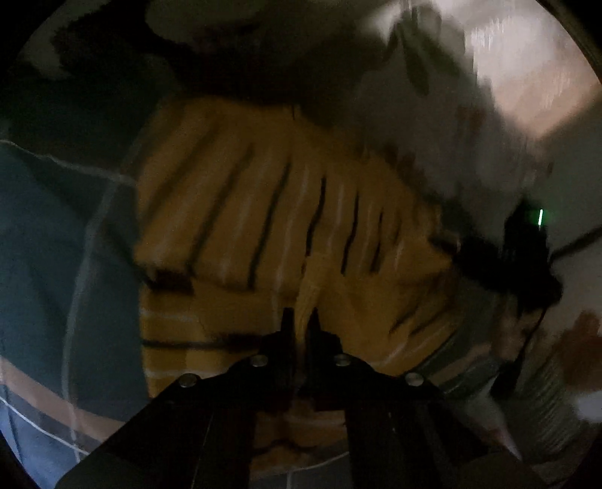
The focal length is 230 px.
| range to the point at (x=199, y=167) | 0.157 metres |
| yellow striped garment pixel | (x=271, y=210) |
